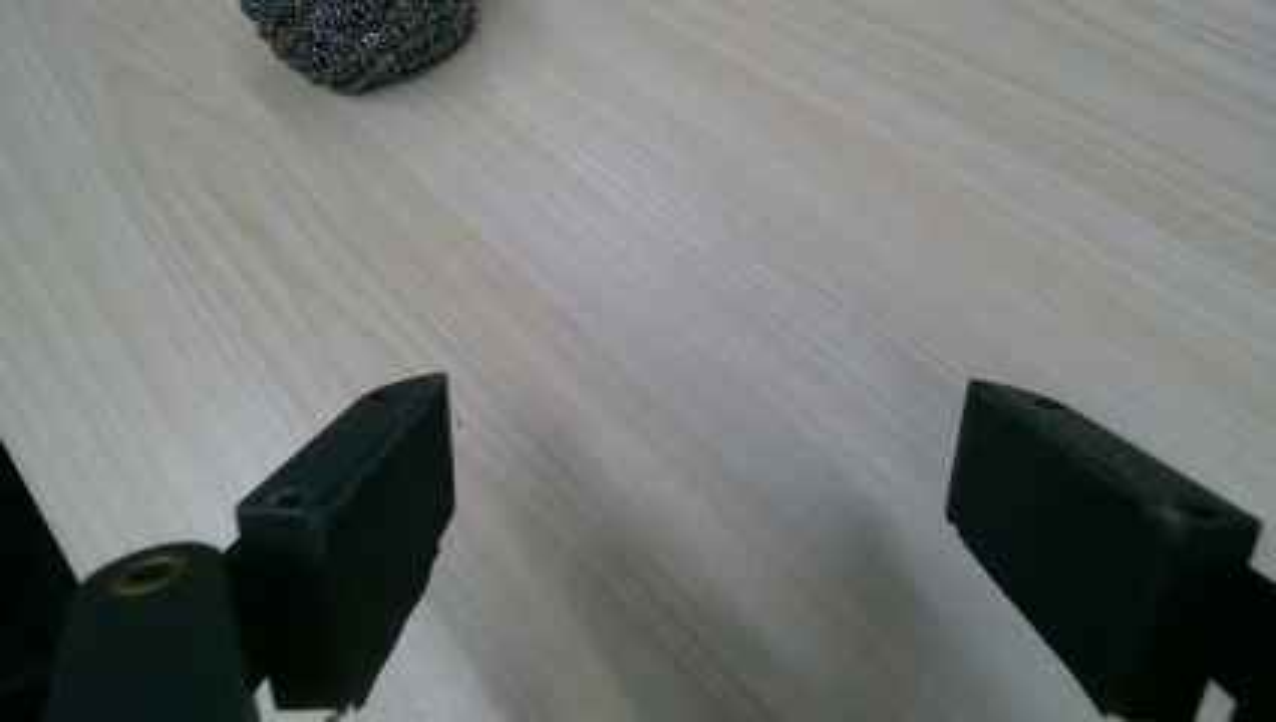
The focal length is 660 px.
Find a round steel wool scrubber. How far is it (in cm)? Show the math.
Position in the image: (356, 43)
Opposite edges: (272, 46), (455, 46)
Span in the image = 455 - 272 = 183 px
True span ≈ 4.6 cm
Depth = focal length * true span / span in the image = 660 * 4.6 / 183 = 16.6 cm
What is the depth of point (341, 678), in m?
0.064
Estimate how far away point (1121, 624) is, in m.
0.064
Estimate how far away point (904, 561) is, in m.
0.118
